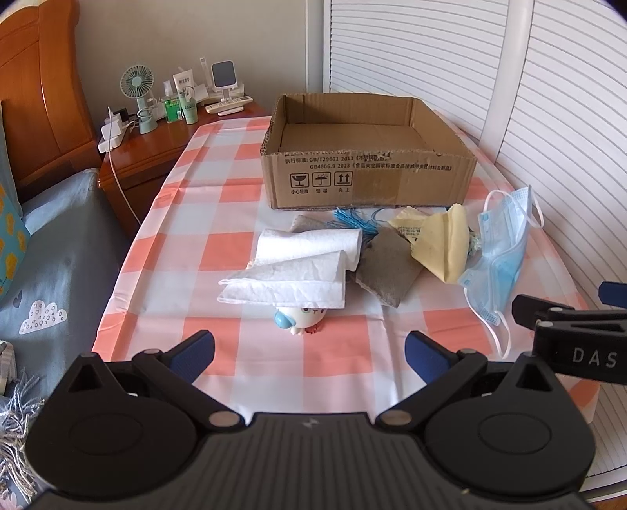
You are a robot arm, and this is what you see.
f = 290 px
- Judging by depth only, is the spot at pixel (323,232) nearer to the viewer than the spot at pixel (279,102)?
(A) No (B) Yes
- B
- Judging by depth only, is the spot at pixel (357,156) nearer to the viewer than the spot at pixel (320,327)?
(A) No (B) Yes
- A
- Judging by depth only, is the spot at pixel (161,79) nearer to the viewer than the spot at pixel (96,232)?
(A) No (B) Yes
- A
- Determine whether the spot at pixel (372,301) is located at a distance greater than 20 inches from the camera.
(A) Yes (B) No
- B
